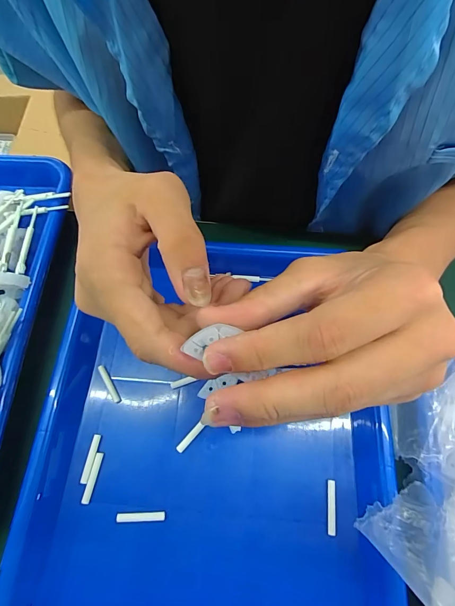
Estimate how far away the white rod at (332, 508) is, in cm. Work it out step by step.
Endpoints: (331, 480), (331, 536)
Real span: about 4.0 cm
Span in pixels = 536 - 480 = 56 px
Focal length: about 330 px
Depth = focal length * real span / span in pixels = 330 * 4.0 / 56 = 23.6 cm
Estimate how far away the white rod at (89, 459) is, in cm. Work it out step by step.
Endpoints: (98, 434), (82, 484)
Real span: about 4.0 cm
Span in pixels = sqrt((98 - 82)^2 + (484 - 434)^2) = 52 px
Depth = focal length * real span / span in pixels = 330 * 4.0 / 52 = 25.4 cm
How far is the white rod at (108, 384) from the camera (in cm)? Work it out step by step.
Endpoints: (99, 365), (118, 403)
Real span: about 3.5 cm
Span in pixels = sqrt((118 - 99)^2 + (403 - 365)^2) = 42 px
Depth = focal length * real span / span in pixels = 330 * 3.5 / 42 = 27.5 cm
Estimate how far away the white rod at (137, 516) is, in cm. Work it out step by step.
Endpoints: (116, 518), (165, 516)
Real span: about 3.5 cm
Span in pixels = sqrt((165 - 116)^2 + (518 - 516)^2) = 49 px
Depth = focal length * real span / span in pixels = 330 * 3.5 / 49 = 23.6 cm
